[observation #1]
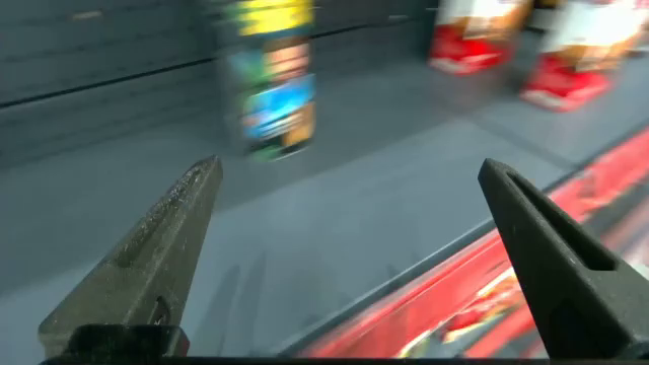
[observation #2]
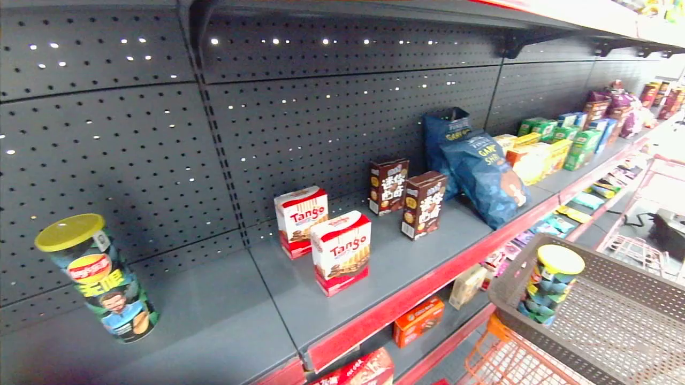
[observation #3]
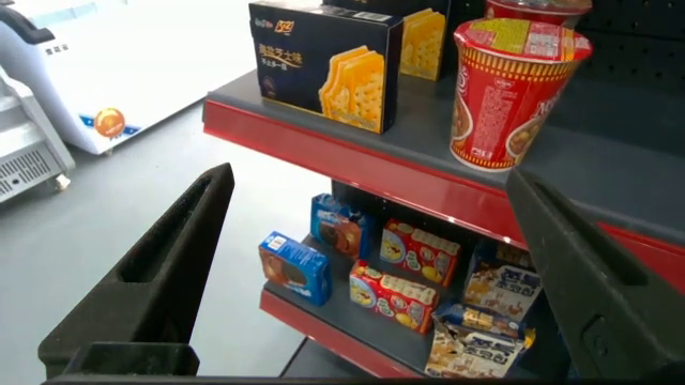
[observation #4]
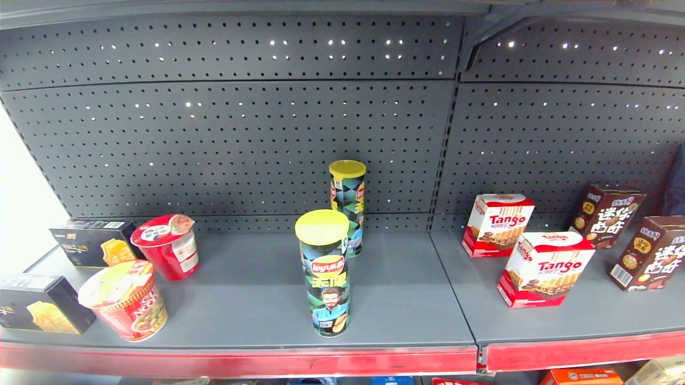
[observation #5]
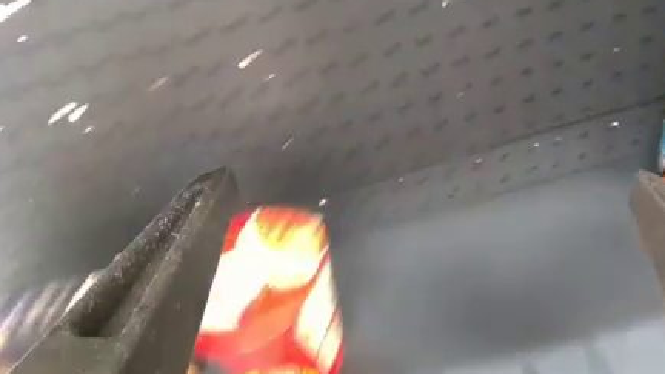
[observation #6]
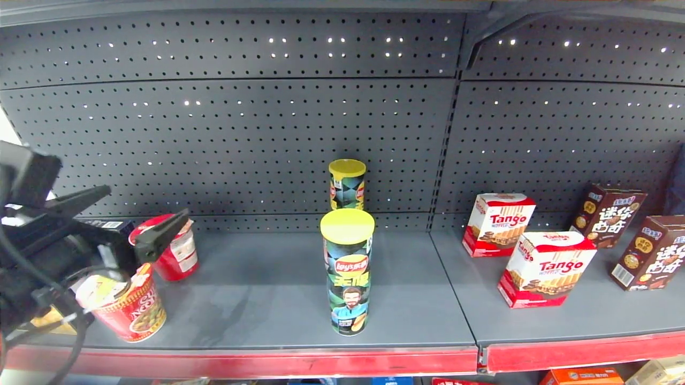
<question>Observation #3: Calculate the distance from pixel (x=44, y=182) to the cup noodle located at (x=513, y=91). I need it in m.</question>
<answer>2.373 meters</answer>
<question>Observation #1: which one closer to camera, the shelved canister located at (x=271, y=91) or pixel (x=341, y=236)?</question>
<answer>pixel (x=341, y=236)</answer>
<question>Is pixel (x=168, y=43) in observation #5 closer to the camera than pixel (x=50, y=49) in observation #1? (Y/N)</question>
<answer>N</answer>
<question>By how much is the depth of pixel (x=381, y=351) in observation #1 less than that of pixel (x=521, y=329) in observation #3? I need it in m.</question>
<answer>0.269 meters</answer>
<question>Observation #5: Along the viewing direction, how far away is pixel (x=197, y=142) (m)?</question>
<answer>0.412 meters</answer>
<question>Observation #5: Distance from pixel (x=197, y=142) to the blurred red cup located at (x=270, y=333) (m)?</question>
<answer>0.177 meters</answer>
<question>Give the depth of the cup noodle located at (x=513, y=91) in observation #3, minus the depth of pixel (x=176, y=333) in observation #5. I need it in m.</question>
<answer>0.157 meters</answer>
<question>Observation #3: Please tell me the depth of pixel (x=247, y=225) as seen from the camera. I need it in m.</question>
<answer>1.615 meters</answer>
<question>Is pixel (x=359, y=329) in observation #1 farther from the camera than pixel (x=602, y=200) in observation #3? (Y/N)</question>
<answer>N</answer>
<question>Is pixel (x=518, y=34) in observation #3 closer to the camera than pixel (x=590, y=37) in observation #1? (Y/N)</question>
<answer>Y</answer>
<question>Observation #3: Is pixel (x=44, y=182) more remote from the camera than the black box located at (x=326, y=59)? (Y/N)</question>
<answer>Y</answer>
